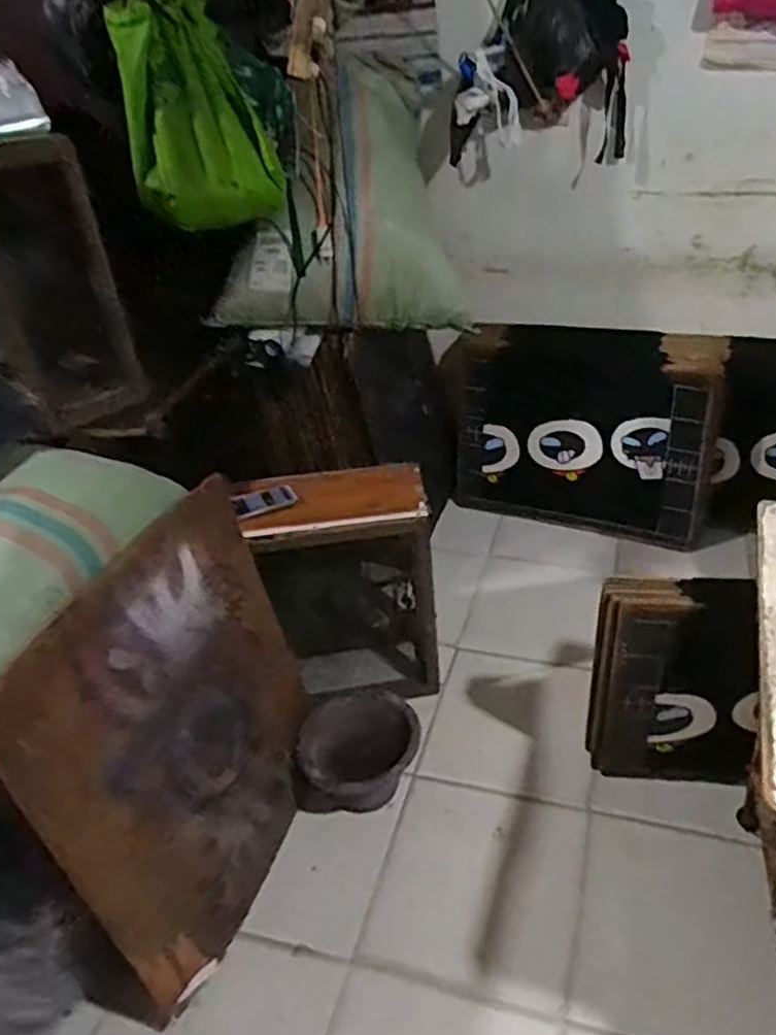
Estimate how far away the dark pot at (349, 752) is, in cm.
168.0
